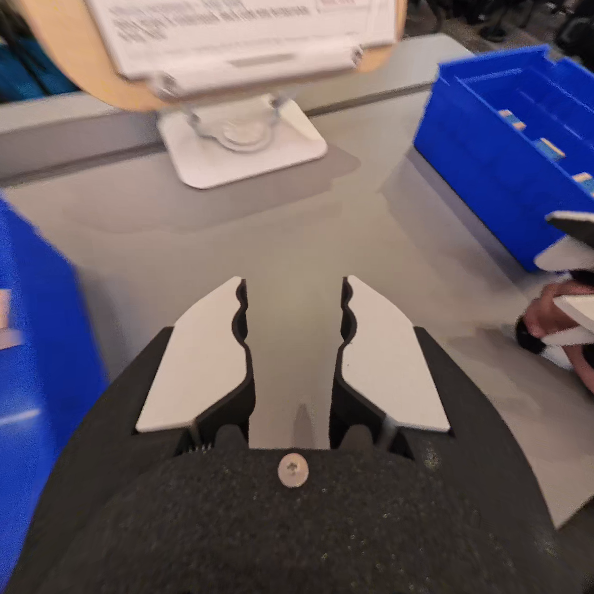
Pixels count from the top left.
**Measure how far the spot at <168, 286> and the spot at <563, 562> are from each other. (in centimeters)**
49.8 cm.

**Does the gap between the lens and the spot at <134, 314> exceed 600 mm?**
No.

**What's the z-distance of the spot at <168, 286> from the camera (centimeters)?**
28.2 cm.

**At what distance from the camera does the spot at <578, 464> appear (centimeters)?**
23.6 cm.

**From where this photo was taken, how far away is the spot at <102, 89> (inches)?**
8.3 in.

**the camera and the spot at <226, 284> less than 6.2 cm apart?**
No.

